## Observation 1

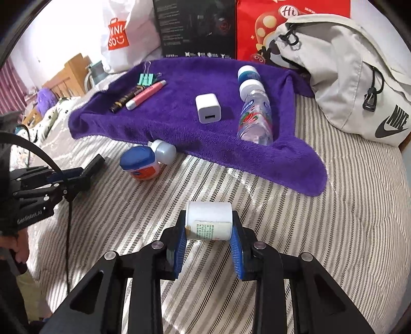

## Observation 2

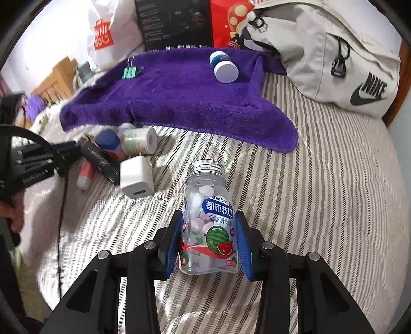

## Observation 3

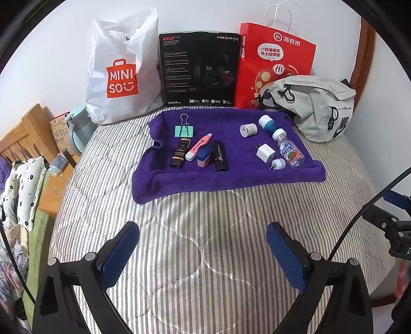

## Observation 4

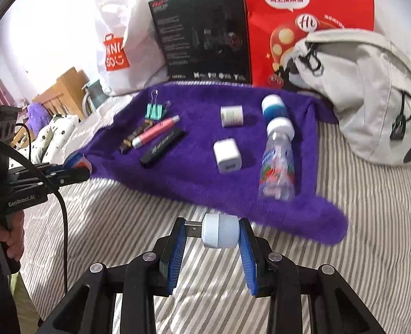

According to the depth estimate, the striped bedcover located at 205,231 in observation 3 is 9 in from the camera.
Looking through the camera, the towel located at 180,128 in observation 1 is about 6 in away.
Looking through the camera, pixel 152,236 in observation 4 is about 7 in away.
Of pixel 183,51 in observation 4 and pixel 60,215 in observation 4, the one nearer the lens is pixel 60,215 in observation 4.
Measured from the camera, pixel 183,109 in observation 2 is 6 in away.
